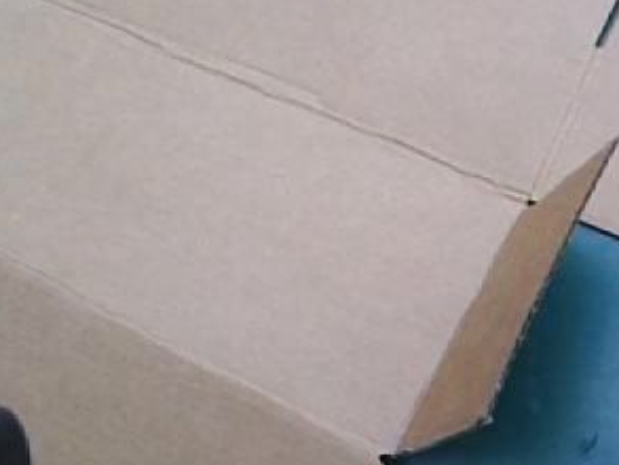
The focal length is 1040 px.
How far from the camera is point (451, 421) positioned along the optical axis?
27.8cm

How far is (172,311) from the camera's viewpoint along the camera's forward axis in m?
0.38

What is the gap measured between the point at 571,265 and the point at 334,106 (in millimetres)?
105

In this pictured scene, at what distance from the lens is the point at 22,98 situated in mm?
424

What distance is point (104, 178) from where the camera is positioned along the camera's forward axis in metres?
0.40

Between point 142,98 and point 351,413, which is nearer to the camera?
point 351,413

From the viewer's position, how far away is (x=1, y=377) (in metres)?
0.39

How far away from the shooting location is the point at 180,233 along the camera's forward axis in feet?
1.26

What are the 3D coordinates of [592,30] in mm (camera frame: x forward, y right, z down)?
(359, 99, -71)

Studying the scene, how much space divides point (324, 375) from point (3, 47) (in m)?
0.20

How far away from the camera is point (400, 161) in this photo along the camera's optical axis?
366 mm

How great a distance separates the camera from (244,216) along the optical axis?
37.8 centimetres

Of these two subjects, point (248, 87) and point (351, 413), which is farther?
point (248, 87)

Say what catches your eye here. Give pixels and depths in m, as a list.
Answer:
- box (271, 7): 0.403 m

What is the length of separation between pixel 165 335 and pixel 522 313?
15.7 centimetres

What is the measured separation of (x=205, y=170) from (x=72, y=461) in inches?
4.41

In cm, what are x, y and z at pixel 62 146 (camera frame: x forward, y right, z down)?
(41.1, -9.5, -3.3)
